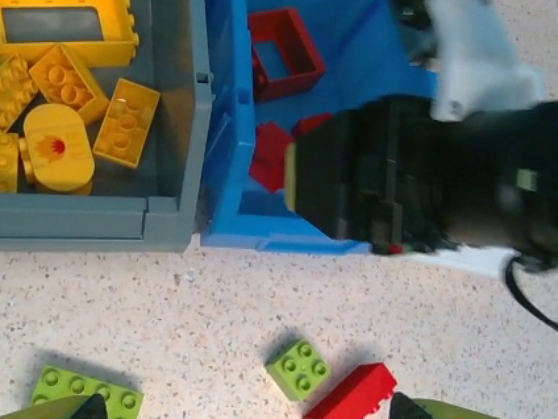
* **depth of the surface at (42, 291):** 32.3 cm.
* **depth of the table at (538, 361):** 45.9 cm.
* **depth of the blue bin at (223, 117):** 30.9 cm.
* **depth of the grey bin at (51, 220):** 28.9 cm.
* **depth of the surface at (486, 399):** 42.4 cm.
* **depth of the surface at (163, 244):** 32.4 cm.
